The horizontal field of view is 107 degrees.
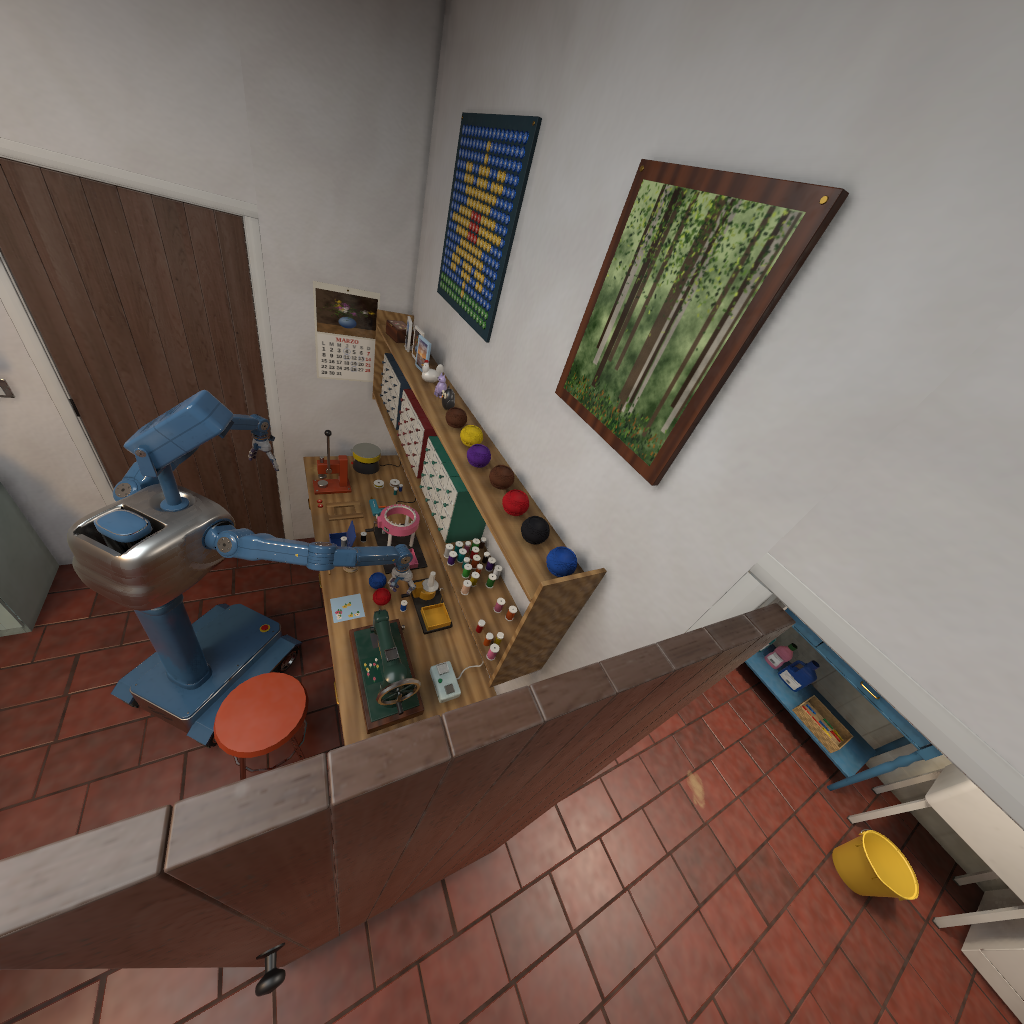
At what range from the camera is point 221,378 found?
1982 millimetres

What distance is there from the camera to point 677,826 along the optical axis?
7.008ft

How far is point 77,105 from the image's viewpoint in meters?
1.27

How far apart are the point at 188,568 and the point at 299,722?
0.78 metres

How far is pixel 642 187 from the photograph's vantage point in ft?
2.48

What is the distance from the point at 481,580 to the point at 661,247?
1.12m

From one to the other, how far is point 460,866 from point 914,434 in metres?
2.04

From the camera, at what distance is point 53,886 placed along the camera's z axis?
22.6cm

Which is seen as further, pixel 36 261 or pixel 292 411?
pixel 292 411

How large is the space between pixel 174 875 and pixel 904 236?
0.94 meters

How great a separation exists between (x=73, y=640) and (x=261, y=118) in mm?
2634

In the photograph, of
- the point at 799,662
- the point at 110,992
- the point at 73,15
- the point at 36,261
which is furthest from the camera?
the point at 799,662

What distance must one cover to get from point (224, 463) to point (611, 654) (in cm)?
247.2

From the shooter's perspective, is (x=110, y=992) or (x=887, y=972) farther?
(x=887, y=972)

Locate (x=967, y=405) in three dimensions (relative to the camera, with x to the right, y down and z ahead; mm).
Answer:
(524, -123, 434)

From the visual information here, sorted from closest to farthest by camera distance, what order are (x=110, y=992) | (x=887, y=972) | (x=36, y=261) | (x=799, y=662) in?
(x=110, y=992)
(x=36, y=261)
(x=887, y=972)
(x=799, y=662)

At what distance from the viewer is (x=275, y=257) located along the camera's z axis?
1741 millimetres

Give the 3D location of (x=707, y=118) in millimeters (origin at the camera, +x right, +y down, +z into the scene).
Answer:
(339, -682, 654)

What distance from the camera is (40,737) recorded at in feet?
5.54

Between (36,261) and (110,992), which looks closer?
(110,992)

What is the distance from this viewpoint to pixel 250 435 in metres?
2.24

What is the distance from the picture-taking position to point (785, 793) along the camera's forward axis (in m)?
2.45

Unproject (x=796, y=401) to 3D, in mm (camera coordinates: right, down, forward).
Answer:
(436, -169, 579)
